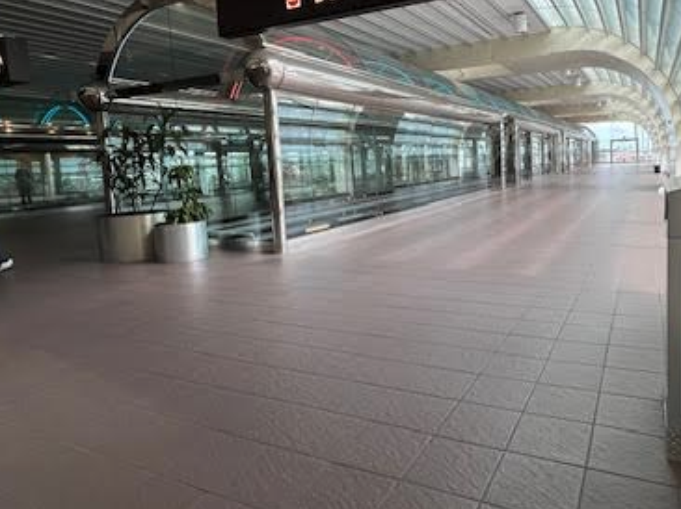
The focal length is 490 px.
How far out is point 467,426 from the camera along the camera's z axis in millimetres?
2264

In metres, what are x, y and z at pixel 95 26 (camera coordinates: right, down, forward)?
(-4.86, -4.76, 10.75)

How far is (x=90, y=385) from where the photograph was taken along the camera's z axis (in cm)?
320

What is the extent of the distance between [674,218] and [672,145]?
20349 millimetres

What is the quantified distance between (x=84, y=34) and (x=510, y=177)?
50.6 feet

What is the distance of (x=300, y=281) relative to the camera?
17.9 ft

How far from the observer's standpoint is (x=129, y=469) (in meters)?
2.29

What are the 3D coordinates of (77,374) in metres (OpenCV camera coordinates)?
(-1.51, 0.69, 3.38)

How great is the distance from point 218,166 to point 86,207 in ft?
37.1

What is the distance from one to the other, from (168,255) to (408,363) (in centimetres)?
493

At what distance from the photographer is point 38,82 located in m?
16.0

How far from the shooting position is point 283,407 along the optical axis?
8.72 ft

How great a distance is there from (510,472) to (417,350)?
4.37 ft

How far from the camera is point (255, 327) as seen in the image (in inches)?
157

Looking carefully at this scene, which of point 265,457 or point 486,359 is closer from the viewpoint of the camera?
point 265,457

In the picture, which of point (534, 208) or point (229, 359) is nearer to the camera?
point (229, 359)

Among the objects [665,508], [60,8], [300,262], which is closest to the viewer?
[665,508]

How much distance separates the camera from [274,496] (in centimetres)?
198

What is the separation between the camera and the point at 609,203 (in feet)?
34.5

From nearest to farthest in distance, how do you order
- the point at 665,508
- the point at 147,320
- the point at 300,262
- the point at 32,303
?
the point at 665,508
the point at 147,320
the point at 32,303
the point at 300,262

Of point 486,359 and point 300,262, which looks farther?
point 300,262

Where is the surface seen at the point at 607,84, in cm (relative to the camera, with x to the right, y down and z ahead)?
(1163, -739, 1879)

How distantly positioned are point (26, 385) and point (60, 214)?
16.6 meters
